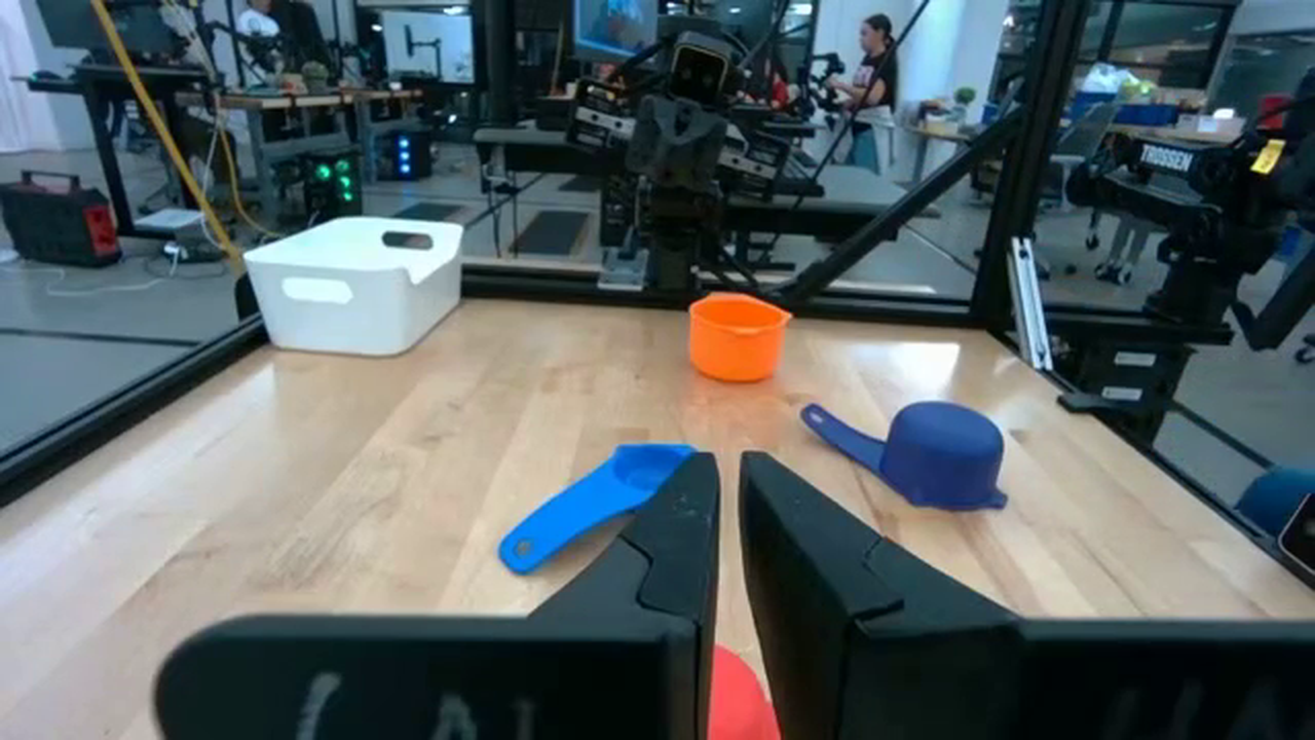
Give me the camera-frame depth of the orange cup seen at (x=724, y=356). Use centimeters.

56.9 centimeters

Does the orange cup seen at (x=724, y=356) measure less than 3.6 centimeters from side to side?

No

